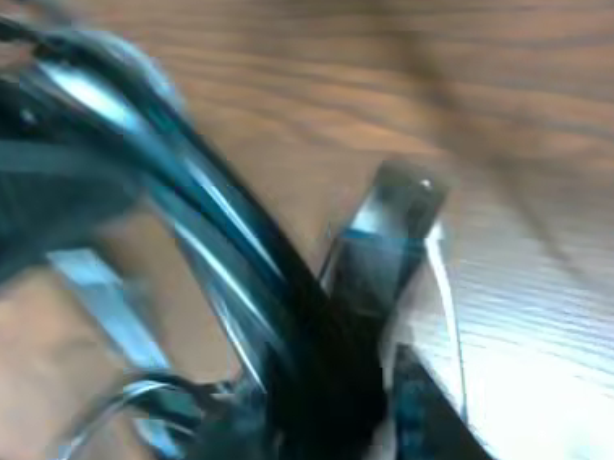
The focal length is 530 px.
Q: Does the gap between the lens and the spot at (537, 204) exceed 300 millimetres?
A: No.
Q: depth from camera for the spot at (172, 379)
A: 39.7 centimetres.
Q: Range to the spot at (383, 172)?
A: 27.7 centimetres.
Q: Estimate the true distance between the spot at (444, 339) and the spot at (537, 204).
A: 7.9 centimetres.
